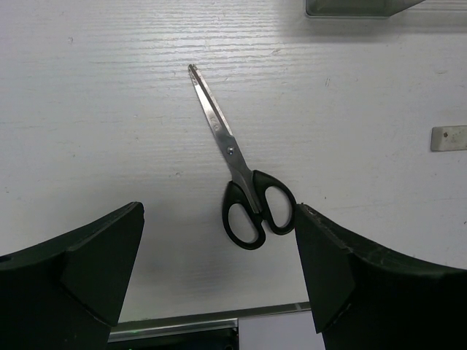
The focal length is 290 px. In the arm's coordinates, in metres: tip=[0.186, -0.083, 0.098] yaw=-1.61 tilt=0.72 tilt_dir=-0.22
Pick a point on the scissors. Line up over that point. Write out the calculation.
Scissors: at (249, 185)
Going straight down, the gripper lands at: (205, 178)
Error right in the picture: about 0.035 m
Error up in the picture: about -0.007 m
Picture right, in the arm's axes = (cos(yaw), sin(yaw)) = (cos(-1.61), sin(-1.61)) = (-0.039, -0.999)
Picture up, in the arm's axes = (-sin(yaw), cos(yaw)) = (0.999, -0.039)
Move = error right * picture right + error up * picture up = 0.035 * (-0.039, -0.999) + (-0.007) * (0.999, -0.039) = (-0.008, -0.035) m
Target = tip + move = (0.186, -0.083) + (-0.008, -0.035) = (0.178, -0.118) m
Length of the move = sqrt((-0.008)^2 + (-0.035)^2) = 0.036 m
Lined up before the move (within 0.02 m)? 0.036 >= 0.02, so no
